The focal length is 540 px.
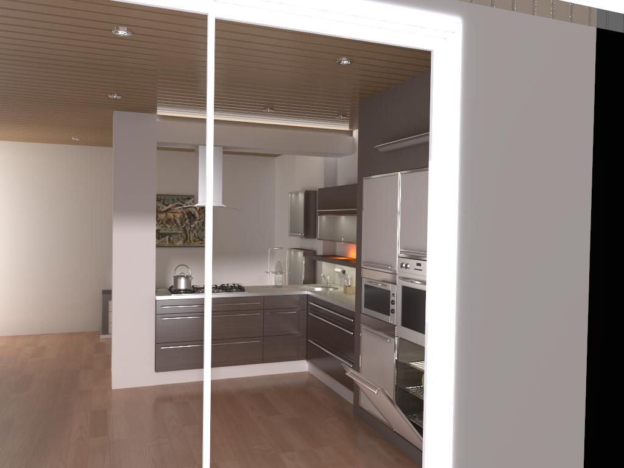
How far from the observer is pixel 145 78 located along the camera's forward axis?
3.98 metres

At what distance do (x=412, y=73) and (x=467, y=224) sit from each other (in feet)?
5.21

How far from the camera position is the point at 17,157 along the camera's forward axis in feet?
24.6

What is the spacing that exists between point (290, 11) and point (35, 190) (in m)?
6.57

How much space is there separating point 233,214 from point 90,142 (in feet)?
7.67

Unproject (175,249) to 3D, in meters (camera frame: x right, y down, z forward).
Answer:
(-2.10, 0.24, 8.31)

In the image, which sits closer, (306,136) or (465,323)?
(465,323)

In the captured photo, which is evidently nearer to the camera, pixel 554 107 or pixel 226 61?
pixel 554 107

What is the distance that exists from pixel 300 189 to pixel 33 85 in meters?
3.71

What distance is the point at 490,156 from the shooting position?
2.59m

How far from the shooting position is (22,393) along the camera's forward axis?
5082 millimetres

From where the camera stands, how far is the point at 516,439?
269 cm

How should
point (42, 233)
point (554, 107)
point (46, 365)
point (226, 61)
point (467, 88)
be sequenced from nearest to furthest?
point (467, 88) → point (554, 107) → point (226, 61) → point (46, 365) → point (42, 233)

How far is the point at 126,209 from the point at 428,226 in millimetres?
3594

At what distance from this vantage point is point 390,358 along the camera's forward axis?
4.12 metres

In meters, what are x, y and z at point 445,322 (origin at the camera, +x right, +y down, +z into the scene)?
(0.63, 0.41, 2.55)

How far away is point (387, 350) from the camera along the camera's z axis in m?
4.17

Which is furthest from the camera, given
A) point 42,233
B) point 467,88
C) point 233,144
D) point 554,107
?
point 42,233

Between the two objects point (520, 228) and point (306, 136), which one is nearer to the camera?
point (520, 228)

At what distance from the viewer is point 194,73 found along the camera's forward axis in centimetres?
382

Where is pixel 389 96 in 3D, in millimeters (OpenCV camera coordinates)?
(595, -1052, 4139)

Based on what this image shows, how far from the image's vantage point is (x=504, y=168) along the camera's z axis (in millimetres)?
2618

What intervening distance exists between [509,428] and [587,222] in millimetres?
1127
